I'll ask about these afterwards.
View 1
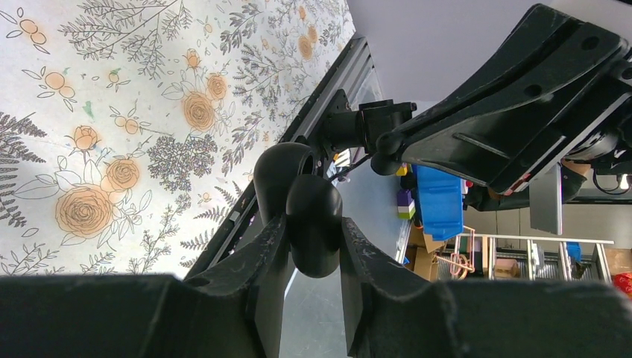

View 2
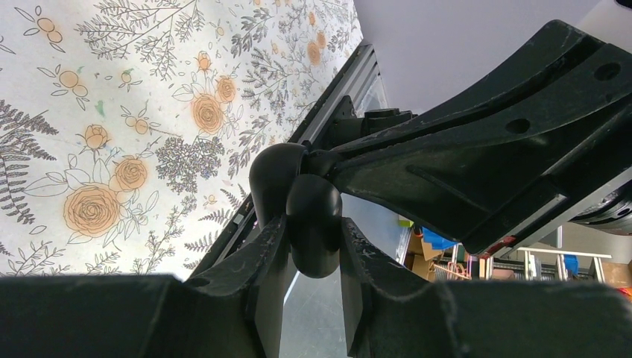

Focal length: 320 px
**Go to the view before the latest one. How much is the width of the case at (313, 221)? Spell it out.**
Two centimetres.

